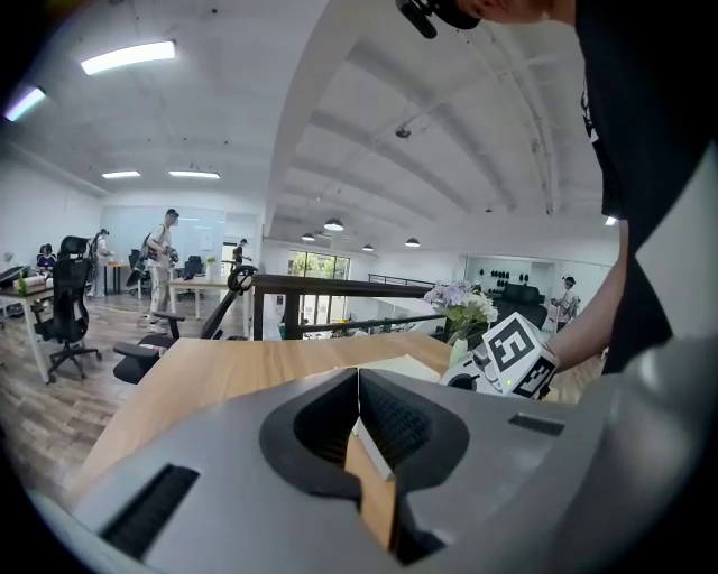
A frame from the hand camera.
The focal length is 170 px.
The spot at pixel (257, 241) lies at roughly 424.2 cm from the camera.
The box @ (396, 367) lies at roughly 43.9 cm from the camera.
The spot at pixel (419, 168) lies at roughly 351.6 cm from the camera.
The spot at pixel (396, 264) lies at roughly 714.5 cm from the camera.
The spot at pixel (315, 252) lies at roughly 621.1 cm from the camera.
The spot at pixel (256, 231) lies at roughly 421.7 cm from the camera.
